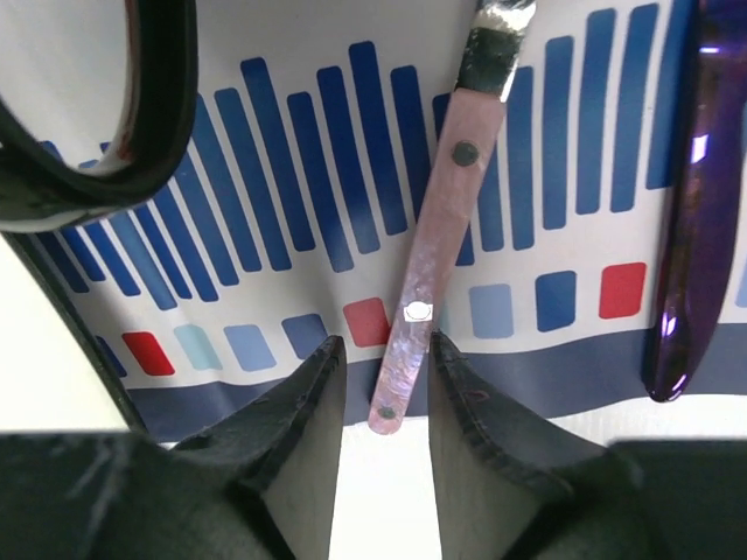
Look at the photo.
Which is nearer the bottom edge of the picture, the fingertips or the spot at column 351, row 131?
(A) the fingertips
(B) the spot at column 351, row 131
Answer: (A) the fingertips
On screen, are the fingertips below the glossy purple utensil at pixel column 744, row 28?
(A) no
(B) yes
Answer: (B) yes
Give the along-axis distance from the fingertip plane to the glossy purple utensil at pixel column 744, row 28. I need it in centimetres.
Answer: 2.1 cm
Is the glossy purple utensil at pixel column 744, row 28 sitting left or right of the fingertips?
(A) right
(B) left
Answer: (A) right
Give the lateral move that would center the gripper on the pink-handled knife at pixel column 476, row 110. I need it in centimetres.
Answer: 2.0 cm right
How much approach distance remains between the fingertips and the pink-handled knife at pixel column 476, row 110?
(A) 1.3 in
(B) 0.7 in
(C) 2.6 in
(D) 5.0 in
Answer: (B) 0.7 in
